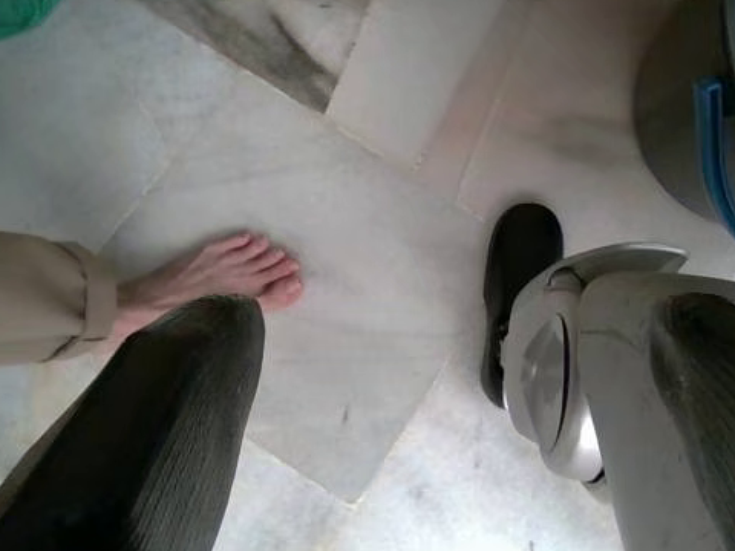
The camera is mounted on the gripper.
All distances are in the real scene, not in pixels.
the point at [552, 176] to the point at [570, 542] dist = 36.9 centimetres
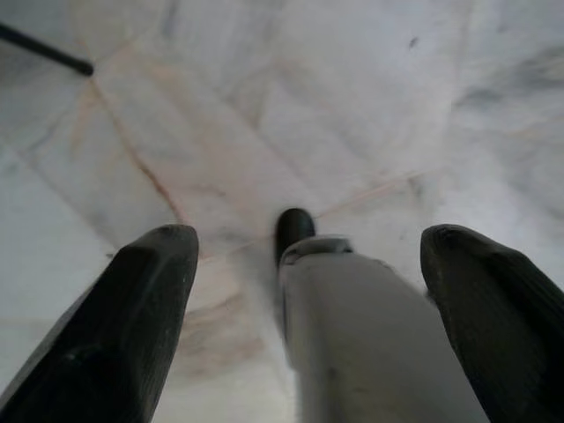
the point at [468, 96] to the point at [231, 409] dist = 70.9 centimetres
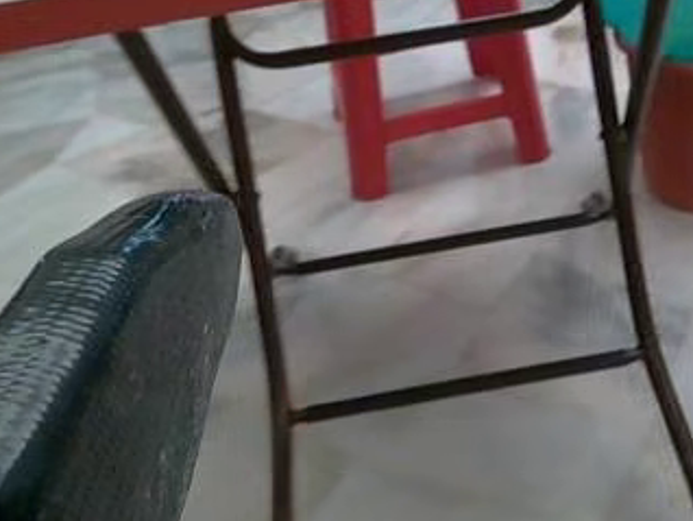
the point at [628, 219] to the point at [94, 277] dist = 83.1 centimetres
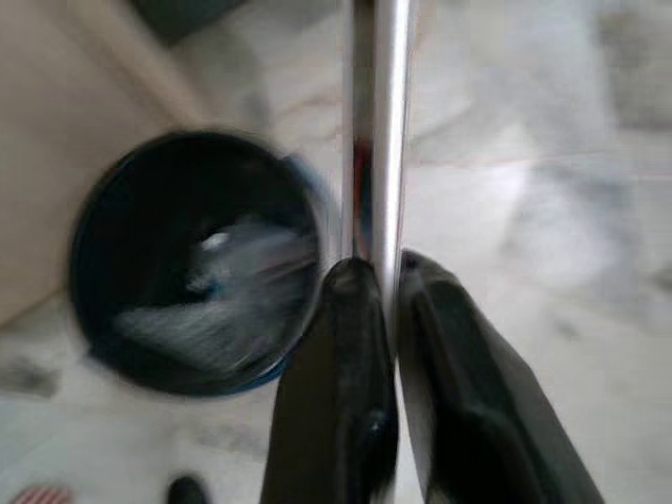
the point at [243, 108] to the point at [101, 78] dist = 44.7 centimetres
